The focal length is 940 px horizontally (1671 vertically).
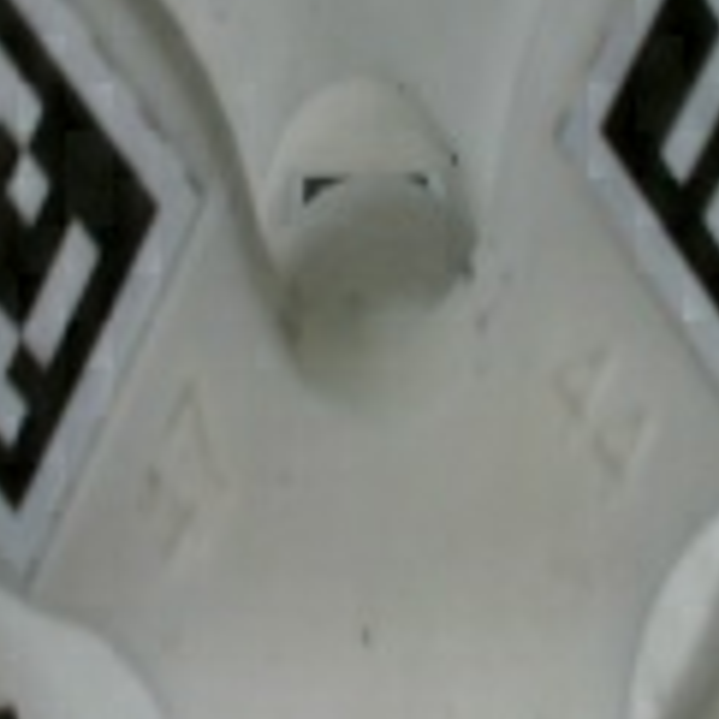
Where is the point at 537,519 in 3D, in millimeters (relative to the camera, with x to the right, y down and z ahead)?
(15, 8, 80)

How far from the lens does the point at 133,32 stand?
7.3cm

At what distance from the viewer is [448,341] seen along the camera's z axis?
3.08 inches

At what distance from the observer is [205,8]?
0.589ft

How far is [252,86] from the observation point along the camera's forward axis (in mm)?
182

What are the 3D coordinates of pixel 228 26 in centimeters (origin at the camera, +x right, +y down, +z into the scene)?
(-2.5, -3.6, 18.0)

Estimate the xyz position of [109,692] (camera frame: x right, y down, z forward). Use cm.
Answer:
(-5.3, 4.0, 20.2)

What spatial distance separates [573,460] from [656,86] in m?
0.02

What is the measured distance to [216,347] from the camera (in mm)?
76

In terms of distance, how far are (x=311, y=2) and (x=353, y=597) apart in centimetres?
11.3

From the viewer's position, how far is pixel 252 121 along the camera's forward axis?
18.4 cm

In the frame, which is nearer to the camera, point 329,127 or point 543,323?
point 543,323

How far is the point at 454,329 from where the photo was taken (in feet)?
0.26

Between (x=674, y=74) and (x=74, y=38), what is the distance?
0.154 feet

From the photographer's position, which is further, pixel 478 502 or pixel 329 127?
pixel 329 127

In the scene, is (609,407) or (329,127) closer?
(609,407)

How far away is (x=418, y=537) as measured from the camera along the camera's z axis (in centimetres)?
7.9

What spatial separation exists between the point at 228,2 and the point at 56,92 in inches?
4.32

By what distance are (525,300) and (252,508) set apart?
2.5cm

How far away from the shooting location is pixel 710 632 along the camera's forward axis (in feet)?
0.67
